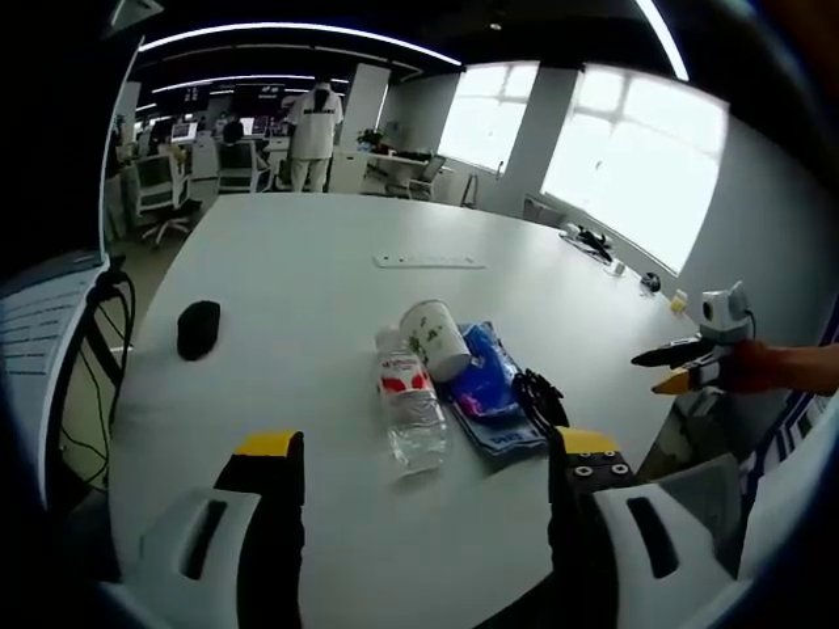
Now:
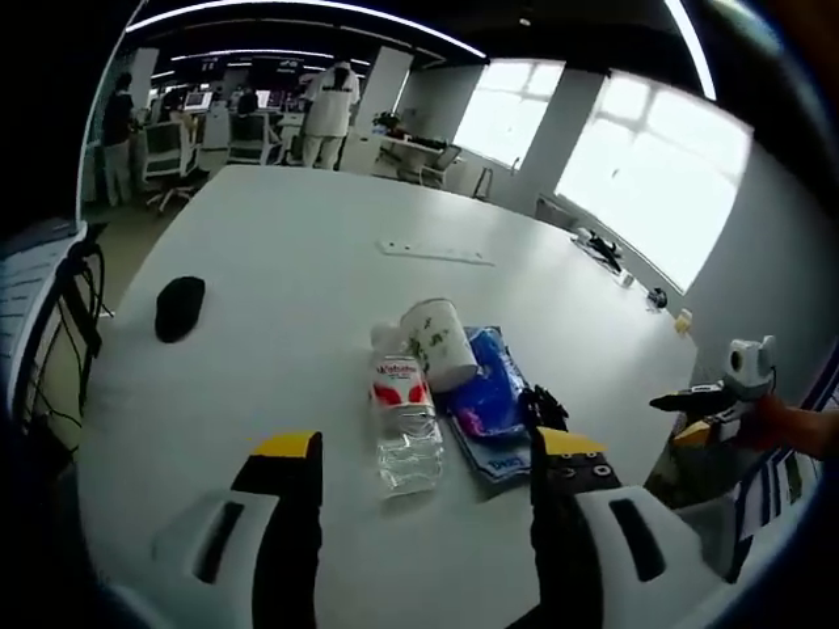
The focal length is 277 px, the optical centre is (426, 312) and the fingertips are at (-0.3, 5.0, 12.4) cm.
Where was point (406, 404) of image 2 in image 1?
[410, 390]
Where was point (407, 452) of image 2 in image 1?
[414, 434]
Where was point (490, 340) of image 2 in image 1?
[482, 333]
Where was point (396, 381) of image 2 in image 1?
[400, 372]
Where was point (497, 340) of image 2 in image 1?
[489, 333]
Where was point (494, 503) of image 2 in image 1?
[501, 477]
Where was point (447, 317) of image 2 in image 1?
[440, 315]
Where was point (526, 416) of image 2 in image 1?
[520, 396]
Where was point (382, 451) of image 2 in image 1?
[392, 435]
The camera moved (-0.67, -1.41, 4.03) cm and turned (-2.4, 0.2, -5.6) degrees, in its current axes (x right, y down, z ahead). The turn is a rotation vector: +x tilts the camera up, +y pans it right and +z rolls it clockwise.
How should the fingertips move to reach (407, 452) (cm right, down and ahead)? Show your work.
Same point in image 1: (414, 434)
Lens distortion: too large to triangulate
Depth by eye ≈ 21.1 cm
Right of the camera ≈ -1.7 cm
Down from the camera ≈ 11.8 cm
From the fingertips = (right, down, depth) − fingertips = (-1.7, 11.8, 21.1) − (-0.3, 5.0, 12.4) = (-1.4, 6.8, 8.7) cm
Would closing now pinch that exact spot? no
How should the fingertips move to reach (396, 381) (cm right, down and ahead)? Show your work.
Same point in image 1: (400, 372)
Lens distortion: small
Corrected for the turn = (400, 372) rotated by (2.4, -0.2, 5.6) degrees = (394, 357)
Disparity in y = 357 − 381 = -24 px
Pixels from centre = 357 − 312 = 45 px
Depth = (focal length × move down − pixels from centre × move ahead) ÷ disparity = (277 × (-1.41) − 45 × 4.03) ÷ (-24) = (-390.57 − 181.35) ÷ (-24) = -571.92 ÷ (-24) = 23.8 cm
Right of the camera ≈ -2.7 cm
Down from the camera ≈ 6.2 cm
From the fingertips = (right, down, depth) − fingertips = (-2.7, 6.2, 23.8) − (-0.3, 5.0, 12.4) = (-2.4, 1.2, 11.4) cm
Would closing now pinch that exact spot? no
